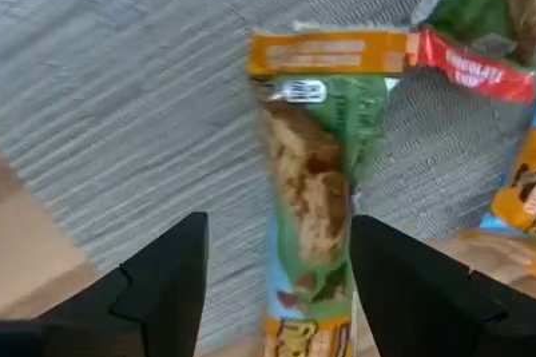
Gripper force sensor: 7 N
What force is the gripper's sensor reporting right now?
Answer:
7 N
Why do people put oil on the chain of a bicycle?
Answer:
Oil cuts friction between the chain's moving parts, so it runs smoothly and wears more slowly.
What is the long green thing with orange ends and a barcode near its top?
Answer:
A packaged snack bar
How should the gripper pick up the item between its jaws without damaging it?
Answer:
Close the jaws gently around its middle so the contents don't get crushed.
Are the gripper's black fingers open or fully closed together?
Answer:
Open
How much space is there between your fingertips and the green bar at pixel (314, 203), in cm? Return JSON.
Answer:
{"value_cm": 1.9}
